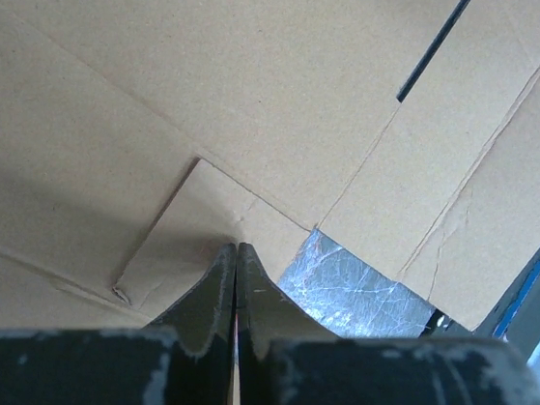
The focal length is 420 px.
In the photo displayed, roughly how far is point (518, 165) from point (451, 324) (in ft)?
0.307

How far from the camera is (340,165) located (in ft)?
0.543

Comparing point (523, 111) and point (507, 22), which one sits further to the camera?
point (523, 111)

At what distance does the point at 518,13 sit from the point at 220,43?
13.9 centimetres

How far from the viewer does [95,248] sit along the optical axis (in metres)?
0.129

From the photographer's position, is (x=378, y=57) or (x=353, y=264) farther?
(x=353, y=264)

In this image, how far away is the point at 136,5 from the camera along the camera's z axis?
0.113m

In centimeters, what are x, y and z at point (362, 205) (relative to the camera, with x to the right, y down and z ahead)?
(3.8, 0.1, 17.8)

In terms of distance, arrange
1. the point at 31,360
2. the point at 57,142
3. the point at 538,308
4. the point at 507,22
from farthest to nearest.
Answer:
the point at 538,308 → the point at 507,22 → the point at 57,142 → the point at 31,360

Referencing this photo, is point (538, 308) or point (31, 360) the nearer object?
point (31, 360)

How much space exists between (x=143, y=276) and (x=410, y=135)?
12.1cm

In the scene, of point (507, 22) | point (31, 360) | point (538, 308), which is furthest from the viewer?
point (538, 308)

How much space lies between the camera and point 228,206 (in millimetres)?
147

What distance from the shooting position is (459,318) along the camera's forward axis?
23.6 cm

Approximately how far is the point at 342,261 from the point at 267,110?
0.255 feet

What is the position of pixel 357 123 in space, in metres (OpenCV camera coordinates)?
(0.033, -0.031, 0.163)

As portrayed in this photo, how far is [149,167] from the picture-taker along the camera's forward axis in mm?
129

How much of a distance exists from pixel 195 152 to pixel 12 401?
11.1 cm

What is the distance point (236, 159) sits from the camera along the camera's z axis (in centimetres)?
14.3

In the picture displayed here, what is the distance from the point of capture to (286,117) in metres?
0.147

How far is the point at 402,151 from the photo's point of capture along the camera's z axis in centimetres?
17.9

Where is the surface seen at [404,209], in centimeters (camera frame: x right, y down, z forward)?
(5.9, 0.3, 19.1)

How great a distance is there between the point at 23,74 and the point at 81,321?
3.11 inches
